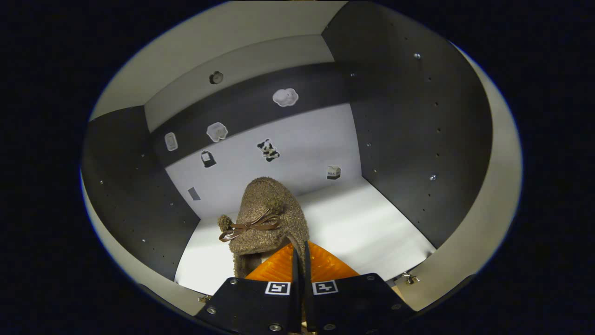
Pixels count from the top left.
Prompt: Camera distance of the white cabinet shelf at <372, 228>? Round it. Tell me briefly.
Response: The distance from the camera to the white cabinet shelf at <372, 228> is 22 cm.

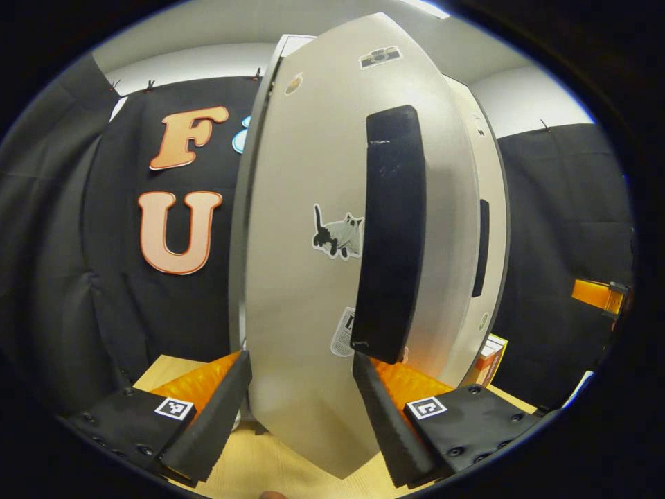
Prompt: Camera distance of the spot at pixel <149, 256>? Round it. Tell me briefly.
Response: The distance from the camera to the spot at pixel <149, 256> is 57 cm.

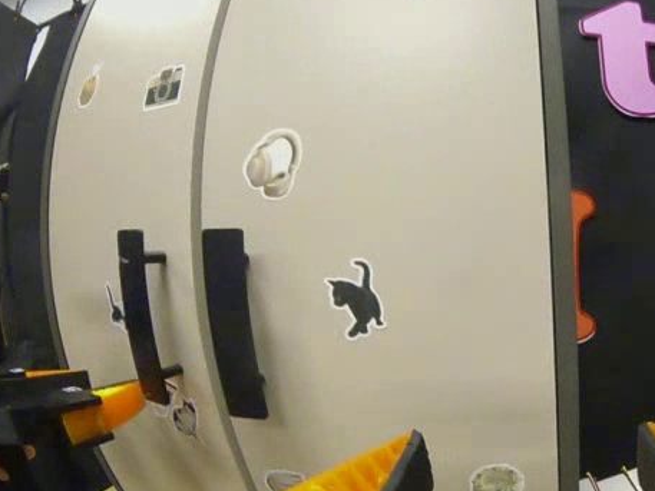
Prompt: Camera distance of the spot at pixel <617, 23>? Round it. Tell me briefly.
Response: The distance from the camera to the spot at pixel <617, 23> is 61 cm.

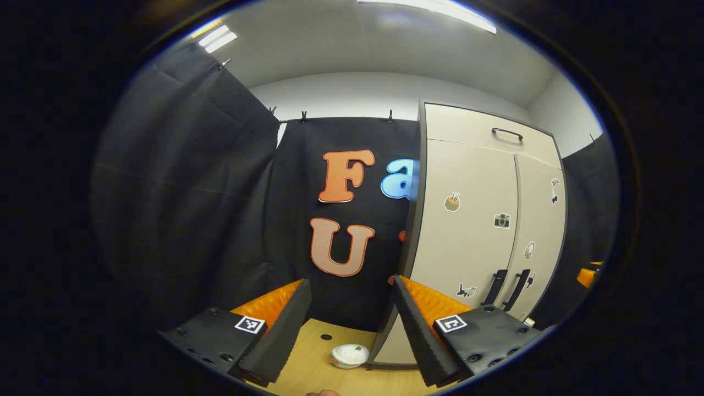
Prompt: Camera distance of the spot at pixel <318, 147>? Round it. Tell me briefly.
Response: The distance from the camera to the spot at pixel <318, 147> is 100 cm.

